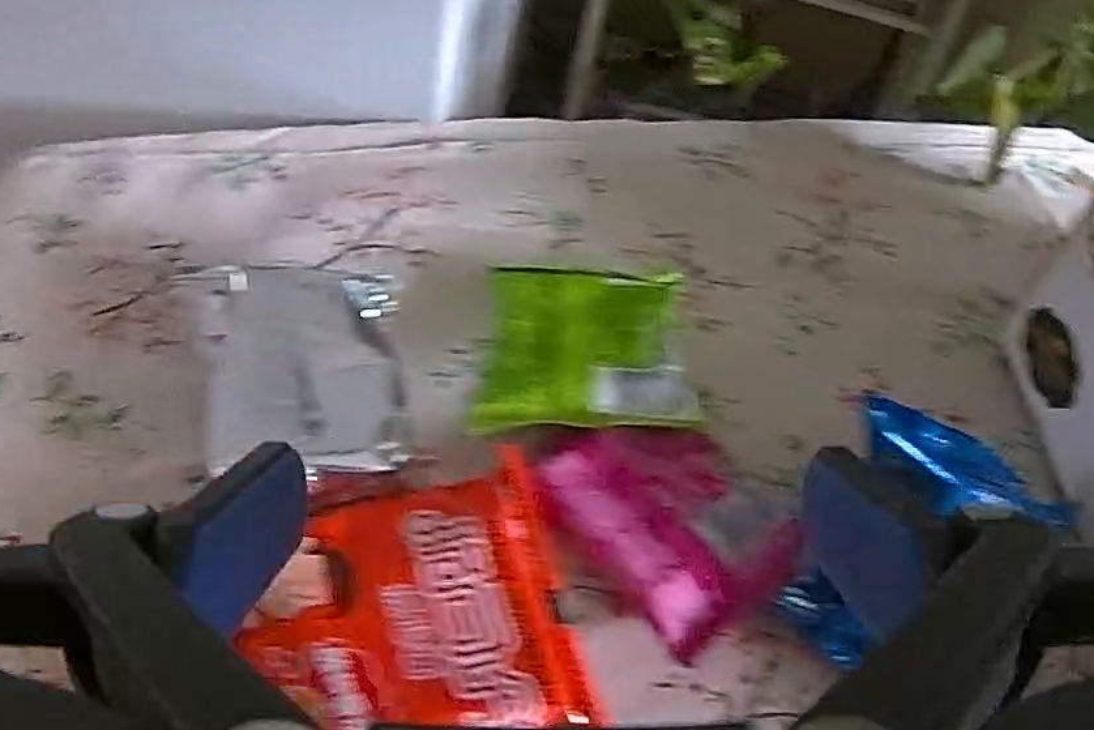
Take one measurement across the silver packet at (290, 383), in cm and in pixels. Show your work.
Real size ≈ 5.9 cm
Edges: (206, 393), (399, 372)
Apparent size = √((399 − 206)² + (393 − 372)²) = 194 px
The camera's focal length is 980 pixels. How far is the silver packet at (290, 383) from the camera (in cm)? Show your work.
Depth = focal length × real size / apparent size = 980 × 5.9 / 194 = 29.8 cm
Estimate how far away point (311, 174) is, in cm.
39.0
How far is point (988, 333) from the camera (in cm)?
38.3
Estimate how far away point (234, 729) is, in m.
0.061
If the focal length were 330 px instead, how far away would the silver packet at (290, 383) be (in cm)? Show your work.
Depth = focal length × real size / apparent size = 330 × 5.9 / 194 = 10.0 cm
